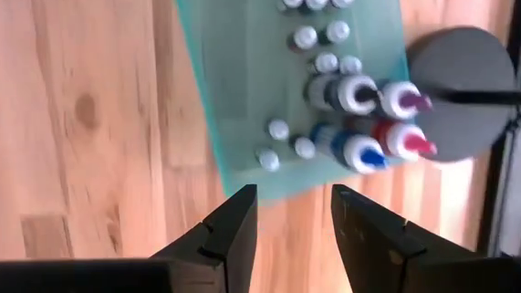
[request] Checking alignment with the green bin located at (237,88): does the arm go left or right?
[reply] Left
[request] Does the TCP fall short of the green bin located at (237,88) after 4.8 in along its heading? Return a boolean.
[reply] True
